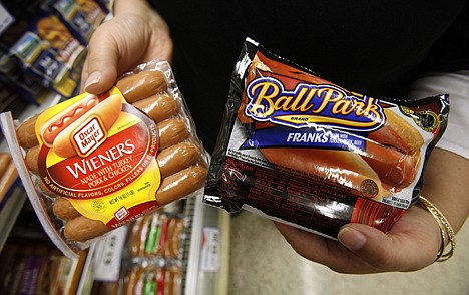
### camera to the hot dog @ (165, 167) distance pls
Measure in m. Answer in a sentence.
Its depth is about 0.373 m.

### what depth is the ball park franks package @ (319, 148) at
Measure in m. Tell me briefly.
0.331 m, roughly.

### I want to know how far the hot dog @ (165, 167) is from the ball park franks package @ (319, 148). Measure in m. Tell me briefly.
Estimated: 0.132 m.

### how far away is the spot at pixel (346, 123) from the camera in this shot
Measure in m. Answer in a sentence.
The depth is 0.333 m.

